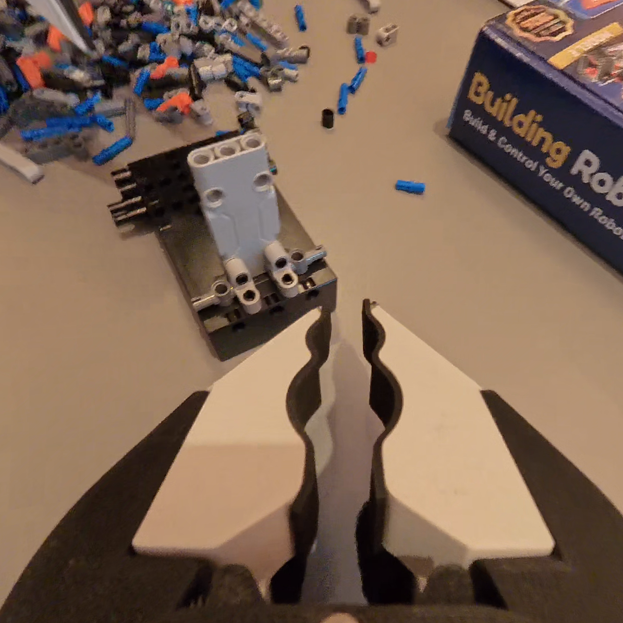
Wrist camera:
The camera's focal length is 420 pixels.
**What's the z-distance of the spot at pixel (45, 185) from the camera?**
~24.1 cm.

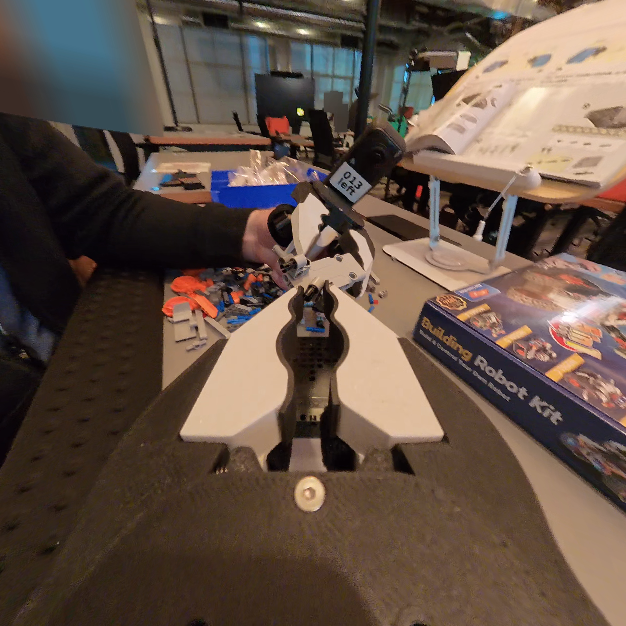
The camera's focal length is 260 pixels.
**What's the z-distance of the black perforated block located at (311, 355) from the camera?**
~27.3 cm.

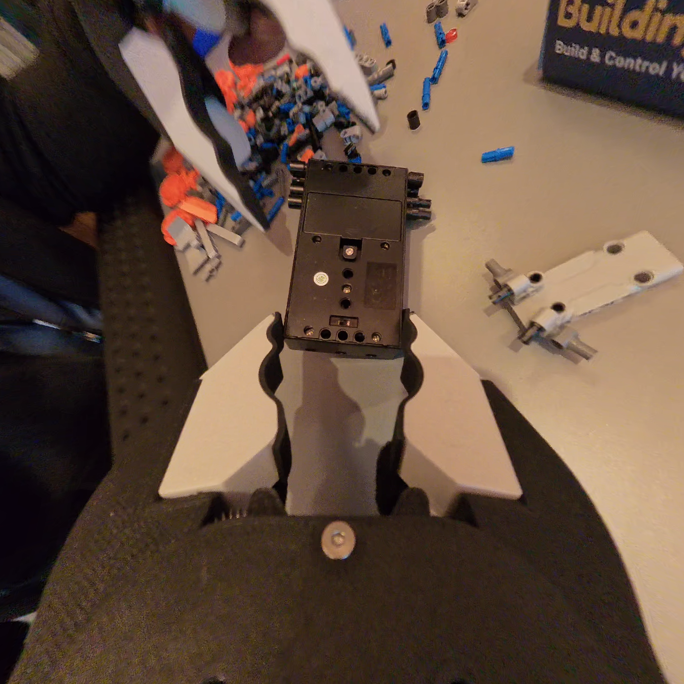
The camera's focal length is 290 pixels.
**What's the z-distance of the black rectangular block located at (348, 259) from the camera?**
~14.5 cm.

